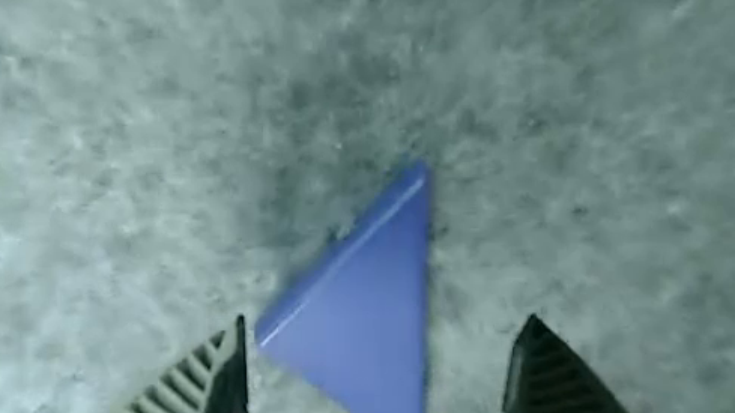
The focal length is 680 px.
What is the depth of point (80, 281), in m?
0.137
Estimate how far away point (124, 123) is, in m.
0.125
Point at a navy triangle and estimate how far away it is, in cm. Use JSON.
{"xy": [364, 314], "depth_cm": 13.5}
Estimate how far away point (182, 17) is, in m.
0.117
